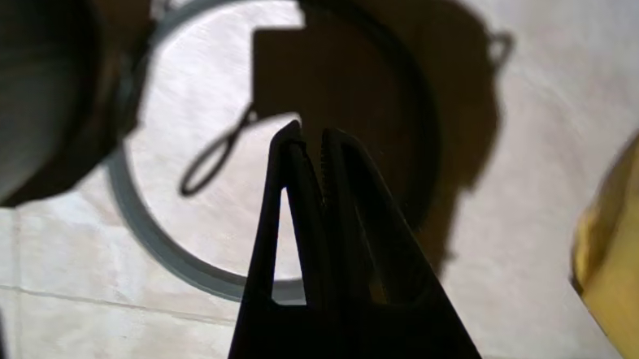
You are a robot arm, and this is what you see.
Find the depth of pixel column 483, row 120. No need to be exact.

41 centimeters

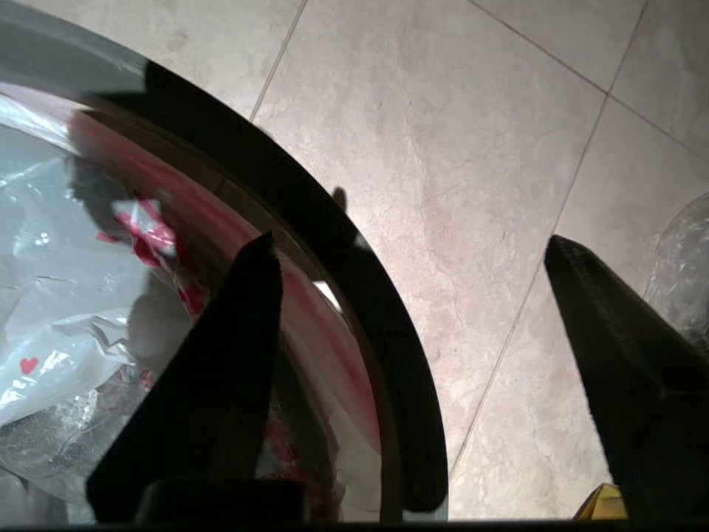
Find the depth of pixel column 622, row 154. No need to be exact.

48 centimeters

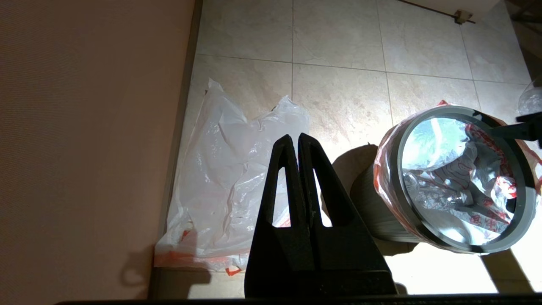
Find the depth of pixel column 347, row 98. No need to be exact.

84 centimeters

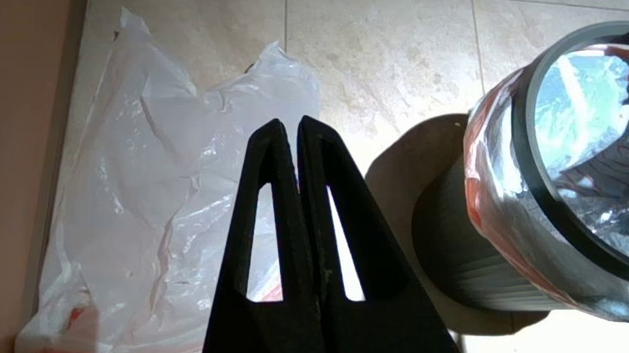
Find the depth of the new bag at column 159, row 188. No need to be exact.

52 centimeters

